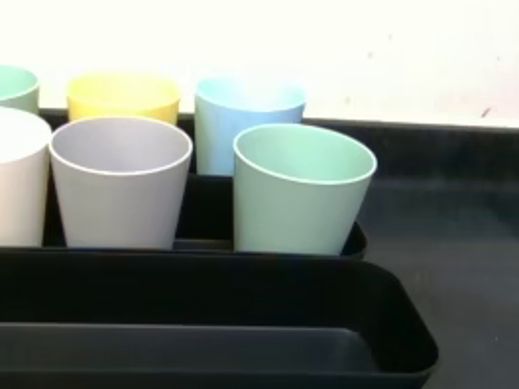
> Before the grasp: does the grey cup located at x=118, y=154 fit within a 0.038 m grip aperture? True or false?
False
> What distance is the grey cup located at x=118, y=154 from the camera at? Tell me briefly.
0.368 m.
